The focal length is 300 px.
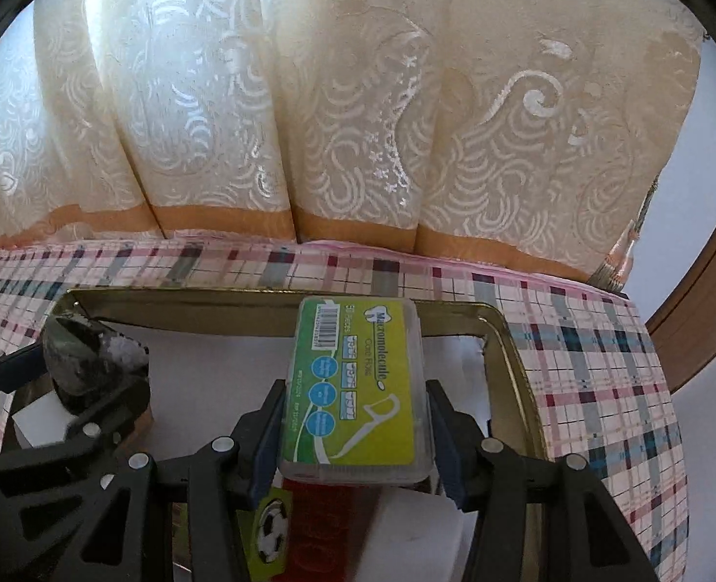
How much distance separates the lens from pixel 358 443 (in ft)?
0.281

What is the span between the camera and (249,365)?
0.526ft

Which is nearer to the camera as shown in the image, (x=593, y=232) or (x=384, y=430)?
(x=384, y=430)

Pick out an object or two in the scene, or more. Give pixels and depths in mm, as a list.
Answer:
- football tile (270,533): 74 mm
- plaid cloth (594,364): 189 mm
- tray (508,345): 140 mm
- white block (411,544): 80 mm
- curtain (352,120): 169 mm

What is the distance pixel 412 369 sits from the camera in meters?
0.105

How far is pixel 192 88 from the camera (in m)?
0.139

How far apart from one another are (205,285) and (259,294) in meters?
0.087

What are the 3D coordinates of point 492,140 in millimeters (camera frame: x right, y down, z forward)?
(86, -98, 162)

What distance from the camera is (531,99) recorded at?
13.0cm

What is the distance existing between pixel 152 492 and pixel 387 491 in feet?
0.274

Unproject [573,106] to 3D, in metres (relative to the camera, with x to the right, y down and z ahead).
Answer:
(0.135, -0.119, 0.124)

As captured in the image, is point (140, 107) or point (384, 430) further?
point (140, 107)

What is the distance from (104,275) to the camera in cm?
20.8

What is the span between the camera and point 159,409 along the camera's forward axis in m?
0.134

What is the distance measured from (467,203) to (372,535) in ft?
0.693

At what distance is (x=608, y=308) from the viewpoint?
0.772 ft

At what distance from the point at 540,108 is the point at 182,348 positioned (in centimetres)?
26.7

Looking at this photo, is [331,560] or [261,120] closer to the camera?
[331,560]
